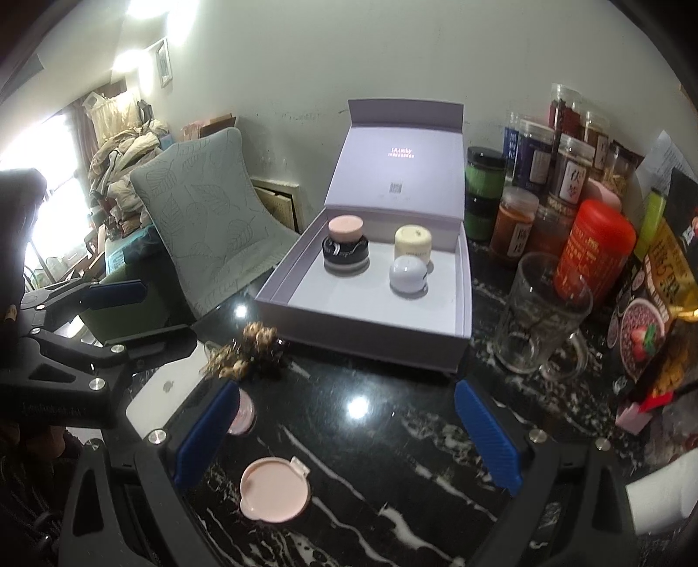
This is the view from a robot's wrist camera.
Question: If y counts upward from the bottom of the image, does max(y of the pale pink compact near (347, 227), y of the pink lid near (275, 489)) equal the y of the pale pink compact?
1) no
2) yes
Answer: 2) yes

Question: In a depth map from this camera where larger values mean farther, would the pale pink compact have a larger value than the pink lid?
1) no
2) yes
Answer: 2) yes

